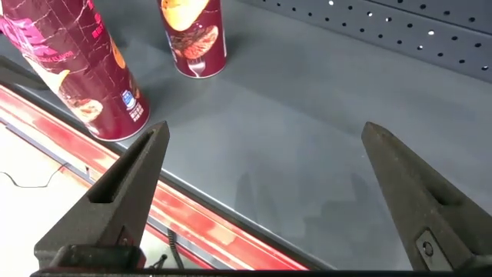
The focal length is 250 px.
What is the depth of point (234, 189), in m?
0.222
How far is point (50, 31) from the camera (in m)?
0.146
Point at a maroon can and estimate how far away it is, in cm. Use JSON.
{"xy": [54, 28], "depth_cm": 14.6}
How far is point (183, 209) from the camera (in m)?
0.226
